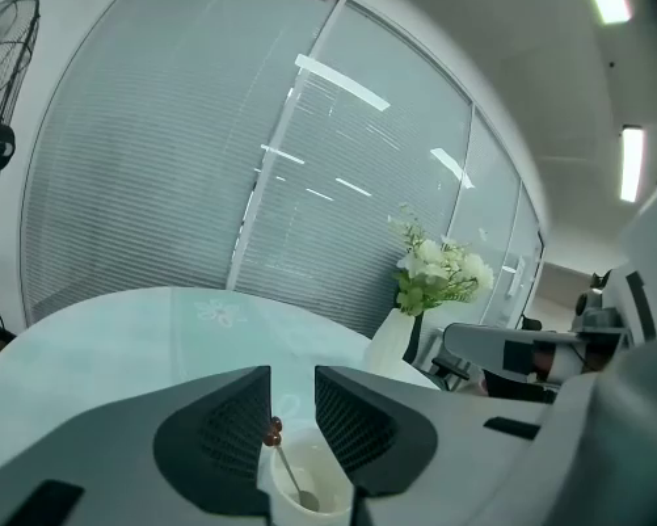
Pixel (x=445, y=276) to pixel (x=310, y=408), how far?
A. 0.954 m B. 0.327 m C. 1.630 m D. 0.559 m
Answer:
B.
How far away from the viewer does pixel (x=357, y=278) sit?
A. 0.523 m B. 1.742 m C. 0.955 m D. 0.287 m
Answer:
C.
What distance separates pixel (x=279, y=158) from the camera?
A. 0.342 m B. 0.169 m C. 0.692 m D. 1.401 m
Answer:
C.
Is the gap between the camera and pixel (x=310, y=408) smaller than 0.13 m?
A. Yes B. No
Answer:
B.
